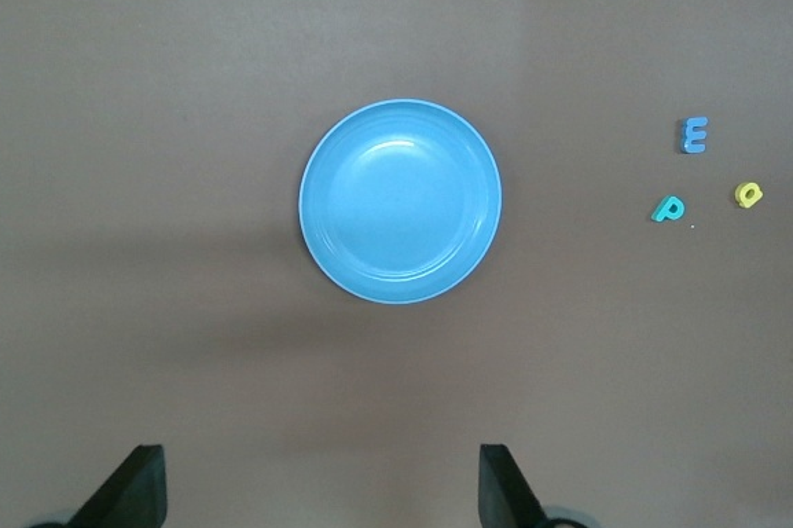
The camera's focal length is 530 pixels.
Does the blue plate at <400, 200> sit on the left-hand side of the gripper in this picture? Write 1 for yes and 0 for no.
0
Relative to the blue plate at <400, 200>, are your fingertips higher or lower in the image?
lower
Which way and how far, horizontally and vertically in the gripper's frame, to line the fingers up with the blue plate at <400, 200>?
right 2.1 in, up 3.3 in
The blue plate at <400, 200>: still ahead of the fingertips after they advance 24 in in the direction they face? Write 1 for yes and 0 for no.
0
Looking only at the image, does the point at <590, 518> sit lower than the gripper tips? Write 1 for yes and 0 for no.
1
